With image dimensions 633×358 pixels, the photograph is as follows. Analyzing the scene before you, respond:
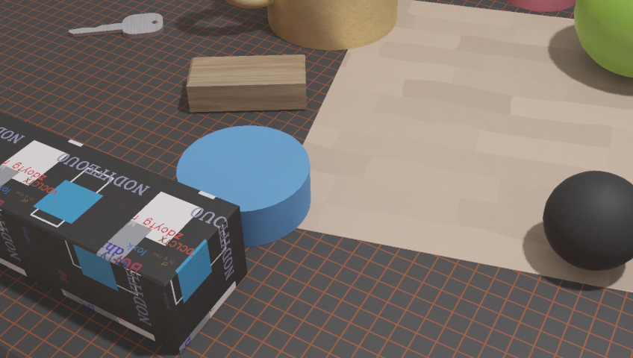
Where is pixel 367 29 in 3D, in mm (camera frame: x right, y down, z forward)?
(30, -88, 424)

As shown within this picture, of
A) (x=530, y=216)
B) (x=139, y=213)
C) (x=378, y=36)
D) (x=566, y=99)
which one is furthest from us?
(x=378, y=36)

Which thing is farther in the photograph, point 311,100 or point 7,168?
point 311,100

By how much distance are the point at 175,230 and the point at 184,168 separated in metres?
0.059

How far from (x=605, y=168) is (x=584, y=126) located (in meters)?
0.033

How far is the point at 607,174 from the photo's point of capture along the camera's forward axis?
28.1cm

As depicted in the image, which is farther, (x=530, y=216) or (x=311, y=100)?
(x=311, y=100)

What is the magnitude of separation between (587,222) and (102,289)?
182 millimetres

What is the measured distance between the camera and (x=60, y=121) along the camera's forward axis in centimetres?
37.8

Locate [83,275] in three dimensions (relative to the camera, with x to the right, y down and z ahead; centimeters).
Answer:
(-8.7, 3.6, 26.9)

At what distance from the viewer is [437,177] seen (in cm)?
34.0

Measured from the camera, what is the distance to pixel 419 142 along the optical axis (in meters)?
0.360

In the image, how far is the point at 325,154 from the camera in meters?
0.354

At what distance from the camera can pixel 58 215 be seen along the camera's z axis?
10.53 inches

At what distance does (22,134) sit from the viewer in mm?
305

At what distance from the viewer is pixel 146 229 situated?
0.262 meters

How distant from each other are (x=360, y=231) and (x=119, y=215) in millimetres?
103
